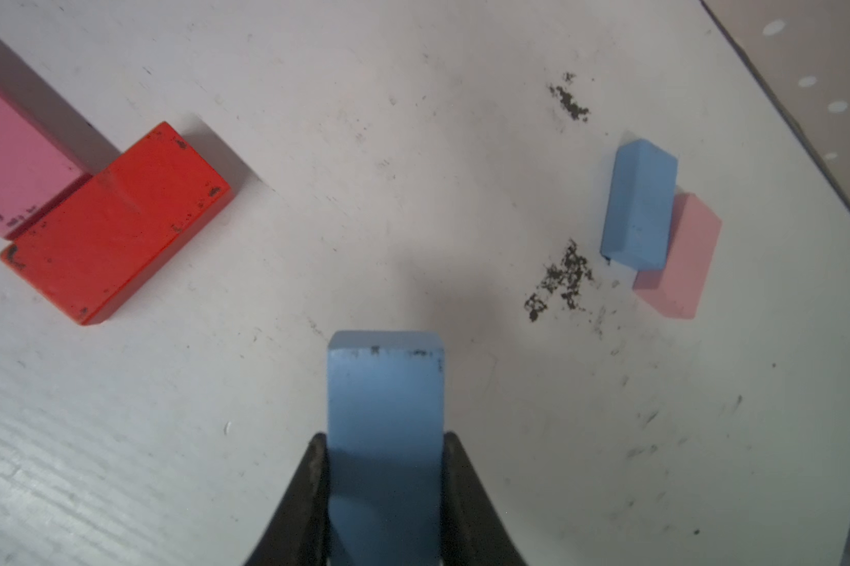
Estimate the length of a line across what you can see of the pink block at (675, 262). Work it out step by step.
Physical span ≈ 6.4 cm
Opposite edges: (660, 312), (697, 197)
Apparent span = sqrt((697 - 660)^2 + (312 - 197)^2) = 121 px
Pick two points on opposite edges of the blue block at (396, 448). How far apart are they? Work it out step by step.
Physical span ≈ 2.8 cm
Opposite edges: (328, 448), (442, 448)
Apparent span = 442 - 328 = 114 px
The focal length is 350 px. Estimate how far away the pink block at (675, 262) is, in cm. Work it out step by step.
Distance = focal length * physical span / apparent span = 350 * 6.4 / 121 = 18.5 cm
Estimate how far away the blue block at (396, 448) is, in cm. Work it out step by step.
Distance = focal length * physical span / apparent span = 350 * 2.8 / 114 = 8.6 cm
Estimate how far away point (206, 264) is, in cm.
12.9
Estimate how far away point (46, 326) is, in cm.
11.4
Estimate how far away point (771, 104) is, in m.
0.249
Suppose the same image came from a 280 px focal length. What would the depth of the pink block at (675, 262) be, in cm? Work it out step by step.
Distance = focal length * physical span / apparent span = 280 * 6.4 / 121 = 14.8 cm
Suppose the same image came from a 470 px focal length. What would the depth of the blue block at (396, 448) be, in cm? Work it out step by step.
Distance = focal length * physical span / apparent span = 470 * 2.8 / 114 = 11.5 cm
